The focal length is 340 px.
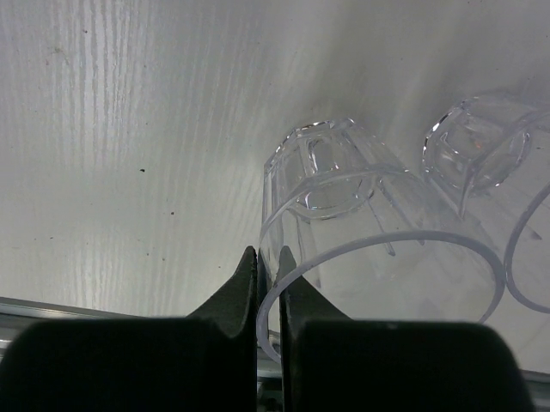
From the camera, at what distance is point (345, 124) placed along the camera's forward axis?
183 millimetres

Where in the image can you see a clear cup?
[339, 193]

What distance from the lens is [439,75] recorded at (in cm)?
17.4

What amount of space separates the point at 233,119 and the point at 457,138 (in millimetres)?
129

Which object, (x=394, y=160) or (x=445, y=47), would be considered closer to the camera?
(x=445, y=47)

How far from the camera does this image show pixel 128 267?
21.9cm

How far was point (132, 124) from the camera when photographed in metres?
0.17

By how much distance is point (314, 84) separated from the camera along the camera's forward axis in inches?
6.74

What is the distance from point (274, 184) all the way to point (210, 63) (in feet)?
0.24

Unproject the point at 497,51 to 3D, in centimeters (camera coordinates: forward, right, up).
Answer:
(17.1, 11.5, 8.0)

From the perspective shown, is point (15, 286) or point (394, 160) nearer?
point (394, 160)

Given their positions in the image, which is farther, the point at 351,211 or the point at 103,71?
the point at 351,211

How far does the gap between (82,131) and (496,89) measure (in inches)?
8.73

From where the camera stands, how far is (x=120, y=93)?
0.541ft

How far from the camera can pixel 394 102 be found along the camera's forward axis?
0.18m

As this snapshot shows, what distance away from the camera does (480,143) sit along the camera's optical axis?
19.5 centimetres

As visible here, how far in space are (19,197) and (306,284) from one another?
0.18 meters

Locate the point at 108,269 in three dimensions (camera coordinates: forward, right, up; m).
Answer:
(0.218, -0.107, -0.041)
